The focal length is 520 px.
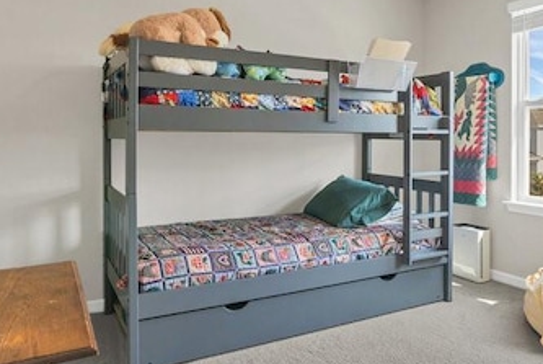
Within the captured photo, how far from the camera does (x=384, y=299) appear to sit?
3.32m

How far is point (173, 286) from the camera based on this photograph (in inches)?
108

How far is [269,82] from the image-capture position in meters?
2.87

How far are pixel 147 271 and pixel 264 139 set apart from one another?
1.57 meters

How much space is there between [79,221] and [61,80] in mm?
884

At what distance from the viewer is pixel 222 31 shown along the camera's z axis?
3.02m

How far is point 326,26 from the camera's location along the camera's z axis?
4163 mm

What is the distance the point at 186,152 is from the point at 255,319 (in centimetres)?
134

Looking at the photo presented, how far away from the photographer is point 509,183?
377 cm

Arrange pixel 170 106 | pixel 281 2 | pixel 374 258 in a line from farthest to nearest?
1. pixel 281 2
2. pixel 374 258
3. pixel 170 106

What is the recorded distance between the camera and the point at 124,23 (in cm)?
356

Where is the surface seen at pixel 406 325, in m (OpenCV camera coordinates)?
(0.83, 0.87, 3.11)

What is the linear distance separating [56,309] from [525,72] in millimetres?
3456

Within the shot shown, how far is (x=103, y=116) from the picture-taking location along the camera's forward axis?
141 inches

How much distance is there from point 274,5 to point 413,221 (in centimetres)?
195

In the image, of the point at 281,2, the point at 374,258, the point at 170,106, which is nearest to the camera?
the point at 170,106

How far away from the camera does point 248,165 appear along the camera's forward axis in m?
3.96

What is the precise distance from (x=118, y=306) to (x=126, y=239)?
68 cm

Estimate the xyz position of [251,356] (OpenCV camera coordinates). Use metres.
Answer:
(-0.08, 0.90, 2.82)

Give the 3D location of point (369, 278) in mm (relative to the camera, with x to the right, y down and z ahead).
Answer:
(622, 599, 3242)

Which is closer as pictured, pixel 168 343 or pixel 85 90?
pixel 168 343

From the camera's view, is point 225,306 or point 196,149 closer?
point 225,306

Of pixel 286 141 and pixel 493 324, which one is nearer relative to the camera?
pixel 493 324
